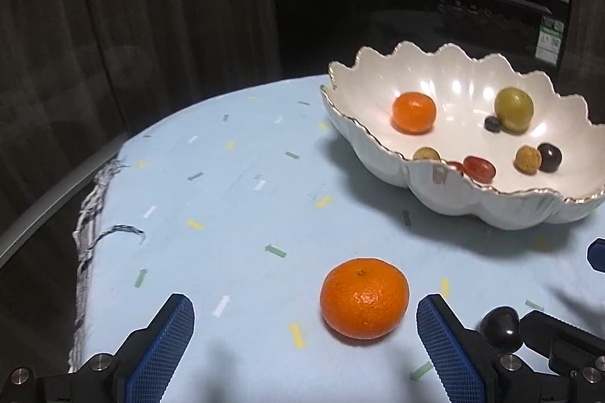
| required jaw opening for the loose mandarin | 46 mm. |
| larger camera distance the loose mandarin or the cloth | The cloth. |
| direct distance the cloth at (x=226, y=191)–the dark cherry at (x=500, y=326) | 221 mm. |
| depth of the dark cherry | 139 mm. |
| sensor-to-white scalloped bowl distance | 150 mm. |
